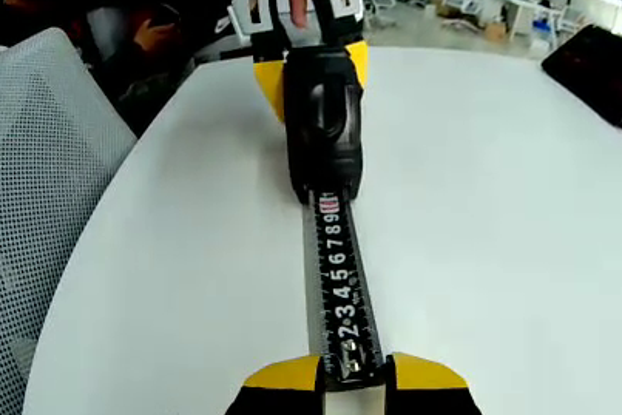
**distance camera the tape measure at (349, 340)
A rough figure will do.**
about 116 mm

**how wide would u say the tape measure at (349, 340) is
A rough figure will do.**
about 21 mm

